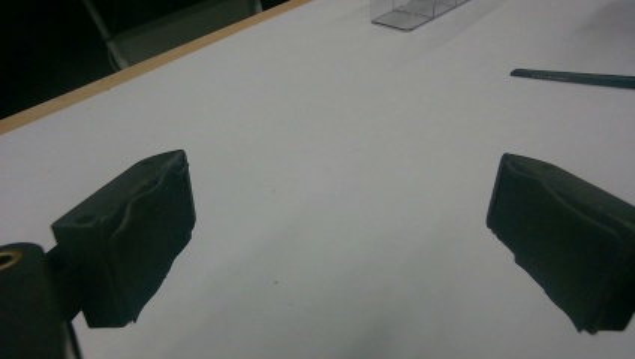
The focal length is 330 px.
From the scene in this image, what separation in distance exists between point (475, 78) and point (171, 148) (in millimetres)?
256

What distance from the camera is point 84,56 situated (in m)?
1.367

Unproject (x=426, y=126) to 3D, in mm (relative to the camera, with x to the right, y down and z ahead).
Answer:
(78, -39, 235)

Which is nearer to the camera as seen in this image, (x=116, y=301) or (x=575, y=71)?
(x=116, y=301)

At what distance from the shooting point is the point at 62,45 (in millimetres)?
1300

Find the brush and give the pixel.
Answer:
[569, 77]

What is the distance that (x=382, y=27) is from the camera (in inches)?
14.77

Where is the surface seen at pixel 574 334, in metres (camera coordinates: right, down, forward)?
(0.101, 0.061, 0.128)

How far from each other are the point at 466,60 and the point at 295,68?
163 millimetres

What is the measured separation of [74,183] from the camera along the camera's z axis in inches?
9.56

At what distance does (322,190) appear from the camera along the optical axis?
20.2 centimetres

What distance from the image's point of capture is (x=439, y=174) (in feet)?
0.655

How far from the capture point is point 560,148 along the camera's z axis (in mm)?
201

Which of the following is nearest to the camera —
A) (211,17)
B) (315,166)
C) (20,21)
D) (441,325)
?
(441,325)

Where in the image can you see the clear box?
(415, 11)

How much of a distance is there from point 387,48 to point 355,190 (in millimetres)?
203

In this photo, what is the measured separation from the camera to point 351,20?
40.6cm

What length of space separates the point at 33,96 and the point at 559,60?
5.737 feet

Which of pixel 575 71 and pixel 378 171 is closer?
pixel 378 171
